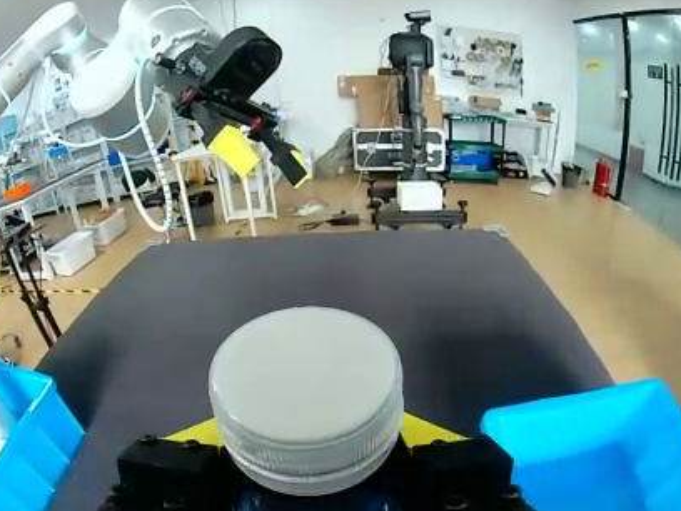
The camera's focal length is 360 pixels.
lens-to-point (x=504, y=216) distance - 267cm.
lens-to-point (x=386, y=144) distance - 328cm.
lens-to-point (x=446, y=401) distance - 28cm.
lens-to-point (x=289, y=29) distance - 344cm.
lens-to-point (x=543, y=82) distance - 358cm.
lens-to-point (x=99, y=274) distance - 213cm.
point (x=548, y=127) camera depth - 374cm.
measured distance point (x=99, y=274) to point (x=289, y=29) - 325cm.
